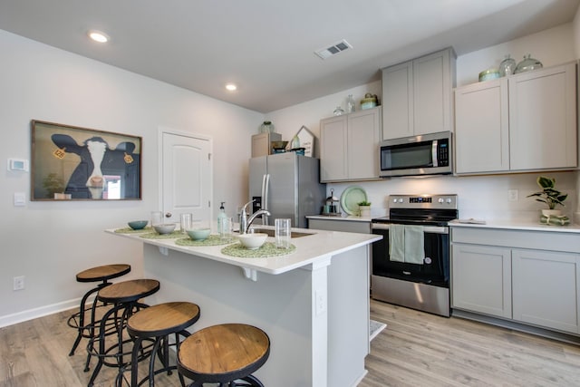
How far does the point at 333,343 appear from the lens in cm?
145

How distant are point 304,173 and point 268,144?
1.12m

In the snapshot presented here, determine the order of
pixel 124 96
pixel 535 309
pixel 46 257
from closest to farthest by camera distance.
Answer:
pixel 535 309 < pixel 46 257 < pixel 124 96

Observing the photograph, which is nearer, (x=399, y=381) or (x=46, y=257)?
(x=399, y=381)

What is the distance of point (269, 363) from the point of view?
4.55ft

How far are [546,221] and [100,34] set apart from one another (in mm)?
4411

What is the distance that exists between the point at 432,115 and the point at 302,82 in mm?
1709

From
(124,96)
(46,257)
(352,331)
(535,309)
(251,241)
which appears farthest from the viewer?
(124,96)

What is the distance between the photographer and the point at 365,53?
2934mm

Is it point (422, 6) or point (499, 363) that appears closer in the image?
point (499, 363)

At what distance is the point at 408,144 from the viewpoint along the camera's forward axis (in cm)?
307

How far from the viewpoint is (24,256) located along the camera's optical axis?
8.65 ft

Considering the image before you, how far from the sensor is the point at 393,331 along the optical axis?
2.35 m

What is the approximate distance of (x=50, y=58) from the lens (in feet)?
9.16

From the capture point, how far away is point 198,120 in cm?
405

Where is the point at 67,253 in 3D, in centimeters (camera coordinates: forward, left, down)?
(288, 238, 64)

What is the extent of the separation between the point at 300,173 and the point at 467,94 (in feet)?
6.68

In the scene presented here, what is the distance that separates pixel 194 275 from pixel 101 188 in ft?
6.81

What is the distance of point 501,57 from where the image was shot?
2.80 meters

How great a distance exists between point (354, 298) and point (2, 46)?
151 inches

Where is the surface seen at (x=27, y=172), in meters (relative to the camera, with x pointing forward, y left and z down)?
(2.63, 2.57, -0.20)

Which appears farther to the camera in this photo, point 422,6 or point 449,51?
point 449,51

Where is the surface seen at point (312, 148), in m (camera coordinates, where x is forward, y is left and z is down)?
(4.22, -0.35, -0.71)
